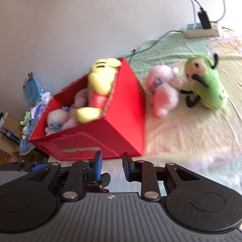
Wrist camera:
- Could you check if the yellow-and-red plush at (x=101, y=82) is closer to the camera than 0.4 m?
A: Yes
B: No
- A
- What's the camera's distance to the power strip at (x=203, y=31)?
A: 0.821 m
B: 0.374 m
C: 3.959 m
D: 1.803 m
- B
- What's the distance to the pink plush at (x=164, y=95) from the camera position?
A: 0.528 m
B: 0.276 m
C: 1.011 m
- B
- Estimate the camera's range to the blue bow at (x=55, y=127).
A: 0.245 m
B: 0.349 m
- B
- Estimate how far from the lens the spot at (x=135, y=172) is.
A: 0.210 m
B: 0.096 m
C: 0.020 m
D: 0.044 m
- B
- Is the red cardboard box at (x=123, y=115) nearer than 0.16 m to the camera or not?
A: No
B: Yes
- A
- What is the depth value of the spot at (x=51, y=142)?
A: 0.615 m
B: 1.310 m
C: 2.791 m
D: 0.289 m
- D
